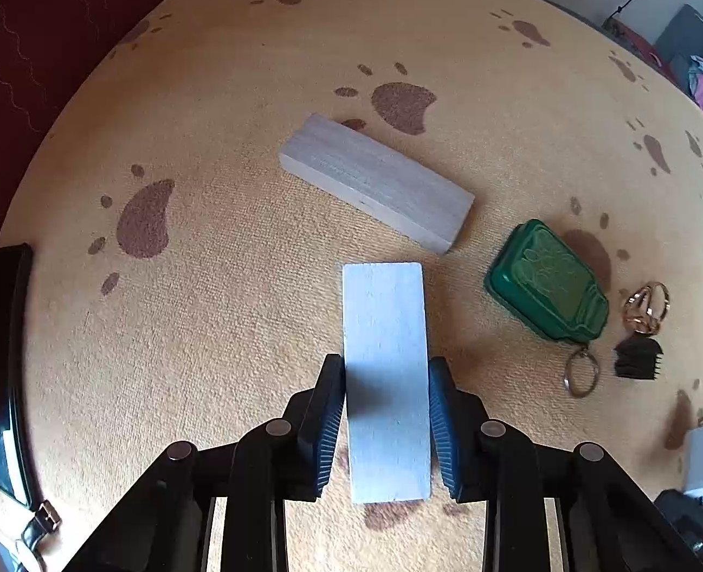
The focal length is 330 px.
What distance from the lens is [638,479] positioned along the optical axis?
0.12m

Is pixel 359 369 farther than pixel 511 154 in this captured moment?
No

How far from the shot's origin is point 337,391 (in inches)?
4.11

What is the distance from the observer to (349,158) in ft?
0.48

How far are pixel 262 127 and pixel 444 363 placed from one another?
0.15 meters

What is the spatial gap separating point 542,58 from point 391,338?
27.5cm

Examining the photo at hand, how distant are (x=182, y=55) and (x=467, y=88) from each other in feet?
0.69

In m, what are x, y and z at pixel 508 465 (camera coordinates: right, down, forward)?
(0.034, 0.041, 0.062)

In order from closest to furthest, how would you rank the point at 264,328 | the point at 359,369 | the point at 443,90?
the point at 359,369 < the point at 264,328 < the point at 443,90

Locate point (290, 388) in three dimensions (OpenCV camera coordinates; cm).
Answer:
(-2.6, 4.2, 13.2)

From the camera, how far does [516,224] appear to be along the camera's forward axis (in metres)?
0.16

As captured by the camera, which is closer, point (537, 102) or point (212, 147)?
point (212, 147)

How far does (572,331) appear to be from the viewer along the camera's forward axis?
4.97 inches

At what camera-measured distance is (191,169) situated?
15.6 centimetres

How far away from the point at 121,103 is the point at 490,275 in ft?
0.85

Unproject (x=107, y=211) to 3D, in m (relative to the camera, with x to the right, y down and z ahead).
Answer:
(-0.138, -0.040, 0.148)

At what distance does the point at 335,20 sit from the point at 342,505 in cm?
30.5

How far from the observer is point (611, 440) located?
0.425ft

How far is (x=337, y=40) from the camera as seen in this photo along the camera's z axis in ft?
0.62

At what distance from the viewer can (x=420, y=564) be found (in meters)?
0.11

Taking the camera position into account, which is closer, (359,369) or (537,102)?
(359,369)

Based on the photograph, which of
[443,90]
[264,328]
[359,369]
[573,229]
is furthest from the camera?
[443,90]

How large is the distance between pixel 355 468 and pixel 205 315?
0.09 m
